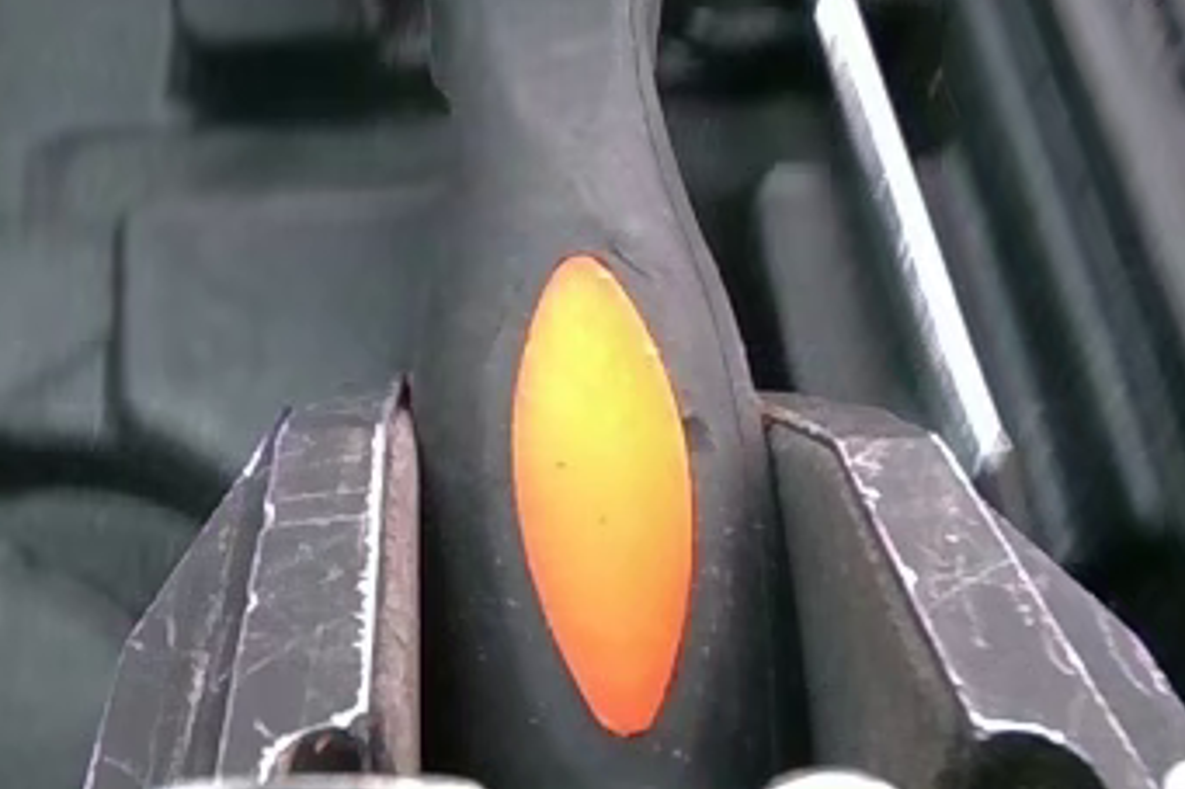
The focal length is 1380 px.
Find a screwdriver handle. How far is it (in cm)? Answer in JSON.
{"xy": [585, 411], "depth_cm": 8.4}
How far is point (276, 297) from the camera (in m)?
0.119
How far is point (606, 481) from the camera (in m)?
0.082
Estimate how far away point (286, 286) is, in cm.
11.9
